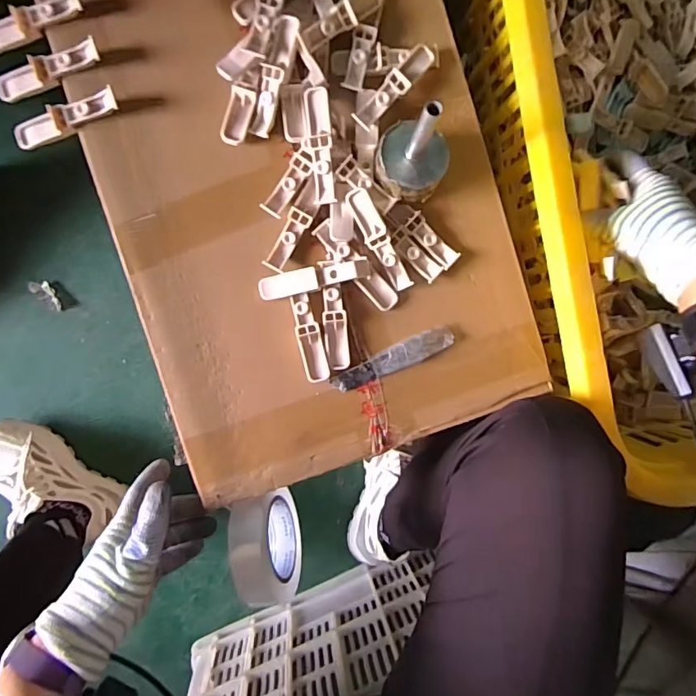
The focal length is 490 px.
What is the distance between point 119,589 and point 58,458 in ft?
1.35

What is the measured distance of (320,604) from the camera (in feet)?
2.50

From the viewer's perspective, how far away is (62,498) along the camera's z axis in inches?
26.09

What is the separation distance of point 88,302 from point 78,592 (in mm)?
492

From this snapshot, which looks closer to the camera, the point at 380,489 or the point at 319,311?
the point at 319,311

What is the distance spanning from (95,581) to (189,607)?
470 mm

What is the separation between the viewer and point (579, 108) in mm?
576

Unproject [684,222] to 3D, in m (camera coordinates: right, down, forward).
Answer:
(0.274, -0.102, 0.399)

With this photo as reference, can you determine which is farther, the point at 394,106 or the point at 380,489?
the point at 380,489

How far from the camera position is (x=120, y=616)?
38.4 centimetres

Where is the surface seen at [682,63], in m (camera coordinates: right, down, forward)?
(0.390, -0.332, 0.571)

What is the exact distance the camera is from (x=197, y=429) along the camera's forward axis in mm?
448

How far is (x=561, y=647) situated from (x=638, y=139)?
0.56m

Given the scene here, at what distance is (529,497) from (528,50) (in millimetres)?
365

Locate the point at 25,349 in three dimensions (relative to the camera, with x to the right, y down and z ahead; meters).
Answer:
(-0.477, 0.002, 0.726)

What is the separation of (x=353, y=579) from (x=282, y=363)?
1.603 ft

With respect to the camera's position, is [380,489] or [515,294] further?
[380,489]

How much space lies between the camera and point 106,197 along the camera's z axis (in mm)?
434

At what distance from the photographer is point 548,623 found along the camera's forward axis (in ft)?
1.20

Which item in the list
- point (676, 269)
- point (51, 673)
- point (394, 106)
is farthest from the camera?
point (394, 106)

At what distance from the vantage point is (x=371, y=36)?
446 millimetres

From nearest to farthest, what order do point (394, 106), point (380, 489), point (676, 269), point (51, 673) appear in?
point (51, 673) < point (676, 269) < point (394, 106) < point (380, 489)

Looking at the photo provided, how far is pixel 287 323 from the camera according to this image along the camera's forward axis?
452mm
